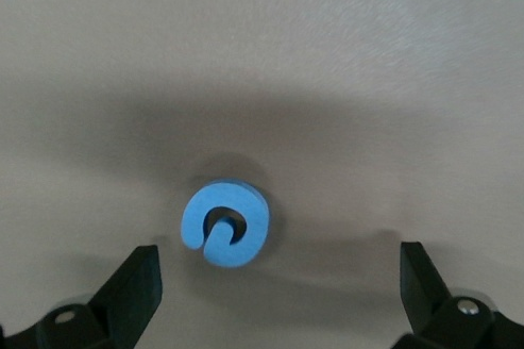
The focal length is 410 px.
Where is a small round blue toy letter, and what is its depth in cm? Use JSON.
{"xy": [229, 195], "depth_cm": 14.6}
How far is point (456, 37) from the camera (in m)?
0.152
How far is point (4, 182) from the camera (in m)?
0.154
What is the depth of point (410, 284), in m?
0.135
